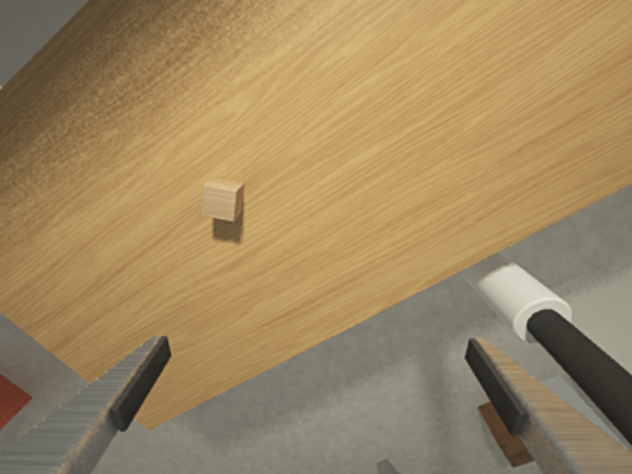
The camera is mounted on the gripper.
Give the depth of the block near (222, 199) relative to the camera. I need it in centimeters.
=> approx. 38.9 centimeters
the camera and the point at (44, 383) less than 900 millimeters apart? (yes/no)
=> no
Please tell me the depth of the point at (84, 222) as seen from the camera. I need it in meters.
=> approx. 0.448 meters
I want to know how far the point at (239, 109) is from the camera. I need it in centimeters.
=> approx. 38.7 centimeters
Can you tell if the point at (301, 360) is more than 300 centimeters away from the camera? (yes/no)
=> no
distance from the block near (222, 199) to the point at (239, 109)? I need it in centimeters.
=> approx. 11.7 centimeters
